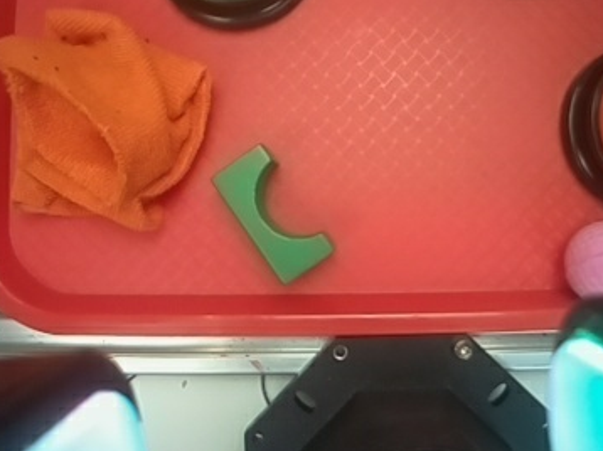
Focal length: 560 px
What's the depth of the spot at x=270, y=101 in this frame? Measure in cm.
The spot at x=270, y=101 sits about 28.7 centimeters away.

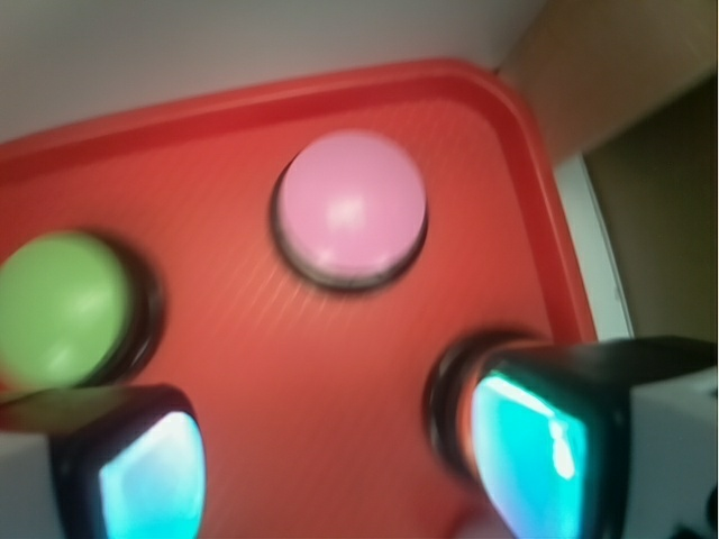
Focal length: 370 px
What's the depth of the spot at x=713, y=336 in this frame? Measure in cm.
The spot at x=713, y=336 sits about 17.3 centimeters away.

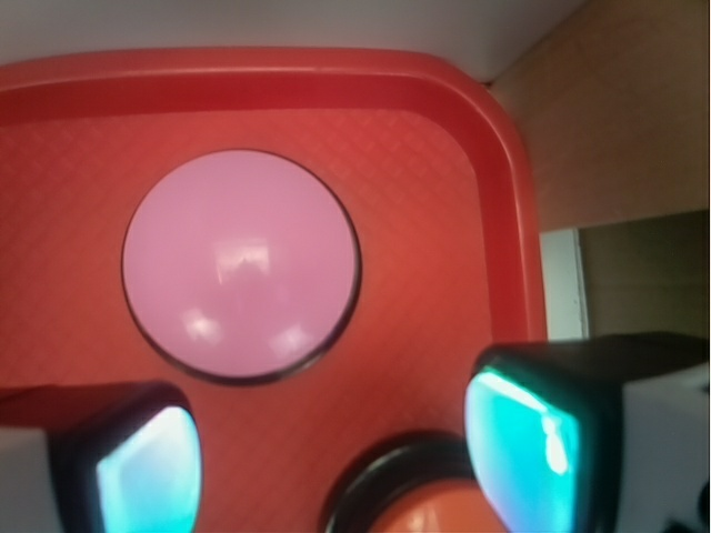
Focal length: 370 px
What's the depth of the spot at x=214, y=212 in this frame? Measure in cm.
The spot at x=214, y=212 sits about 10.7 centimeters away.

